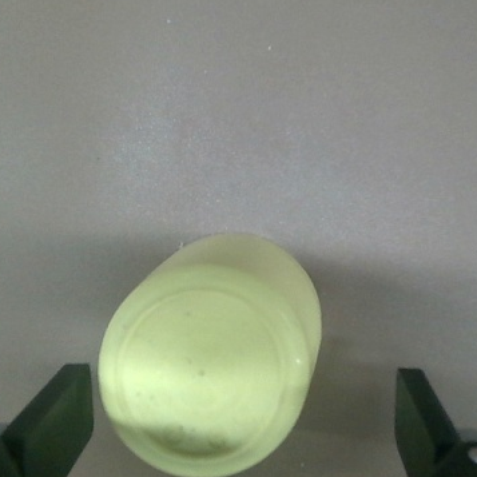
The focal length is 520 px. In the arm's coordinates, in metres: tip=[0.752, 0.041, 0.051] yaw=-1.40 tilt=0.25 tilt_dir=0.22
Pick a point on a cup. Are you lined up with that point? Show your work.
Cup: pixel (211, 360)
Spot straight below the gripper: (248, 381)
Offset right in the image ≈ -0.008 m
Offset up in the image ≈ 0.013 m
Image right, in the arm's axes = (cos(yaw), sin(yaw)) = (cos(-1.40), sin(-1.40)) = (0.170, -0.985)
Image up, in the arm's axes = (-sin(yaw), cos(yaw)) = (0.985, 0.170)
Move = offset right × image right + offset up × image up = -0.008 × (0.170, -0.985) + 0.013 × (0.985, 0.170) = (0.011, 0.010) m
Target = tip + move = (0.752, 0.041) + (0.011, 0.010) = (0.763, 0.051) m
Distance to move = √(0.011² + 0.010²) = 0.015 m
Lined up (within 0.02 m)? 0.015 < 0.02, so yes
